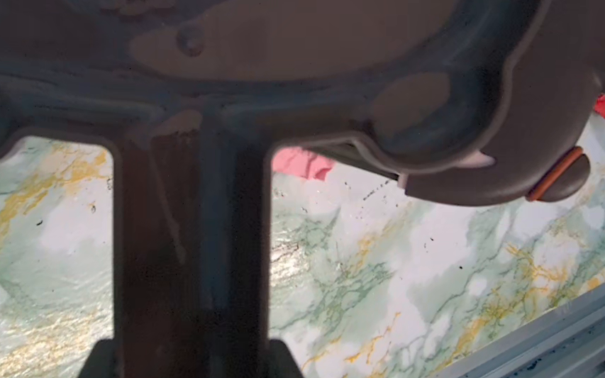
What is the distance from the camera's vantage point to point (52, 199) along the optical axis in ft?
0.66

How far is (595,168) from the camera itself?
44.4 centimetres

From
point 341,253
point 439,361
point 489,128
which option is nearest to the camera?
point 489,128

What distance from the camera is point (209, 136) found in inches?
3.33

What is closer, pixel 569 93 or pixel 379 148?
pixel 379 148

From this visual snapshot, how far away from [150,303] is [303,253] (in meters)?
0.20

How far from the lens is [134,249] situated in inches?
3.29

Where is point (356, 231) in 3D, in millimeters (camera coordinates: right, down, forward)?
(29, 21, 308)

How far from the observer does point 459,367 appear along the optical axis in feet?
1.24

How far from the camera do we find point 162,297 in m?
0.09

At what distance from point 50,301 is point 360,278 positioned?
0.588 feet

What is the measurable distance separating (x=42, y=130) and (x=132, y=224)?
0.02m

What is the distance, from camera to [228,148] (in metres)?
0.09

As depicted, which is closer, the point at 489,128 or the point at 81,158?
the point at 489,128

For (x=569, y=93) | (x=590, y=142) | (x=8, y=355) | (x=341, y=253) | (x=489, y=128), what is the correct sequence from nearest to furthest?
(x=489, y=128) → (x=8, y=355) → (x=569, y=93) → (x=341, y=253) → (x=590, y=142)

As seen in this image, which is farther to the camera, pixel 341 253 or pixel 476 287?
pixel 476 287

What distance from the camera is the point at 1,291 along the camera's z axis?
0.636ft

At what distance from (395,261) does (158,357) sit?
25.7cm

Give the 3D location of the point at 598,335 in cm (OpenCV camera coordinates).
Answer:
(22.2, 10.1, 47.2)

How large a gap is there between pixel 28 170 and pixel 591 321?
442 mm

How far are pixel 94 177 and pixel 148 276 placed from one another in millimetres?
145

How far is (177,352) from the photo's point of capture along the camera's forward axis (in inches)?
3.41

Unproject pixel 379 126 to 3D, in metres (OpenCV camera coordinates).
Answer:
(0.014, -0.012, 0.098)
